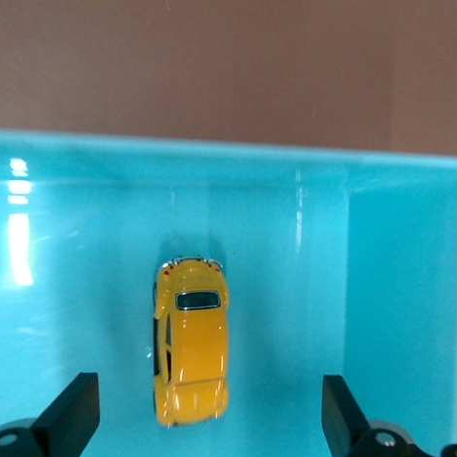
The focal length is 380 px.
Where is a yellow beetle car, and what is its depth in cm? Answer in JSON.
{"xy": [190, 291], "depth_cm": 21.3}
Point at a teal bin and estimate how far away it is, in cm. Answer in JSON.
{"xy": [344, 249], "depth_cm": 28.7}
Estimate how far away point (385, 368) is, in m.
0.263
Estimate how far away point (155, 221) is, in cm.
23.5
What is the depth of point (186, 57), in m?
0.240
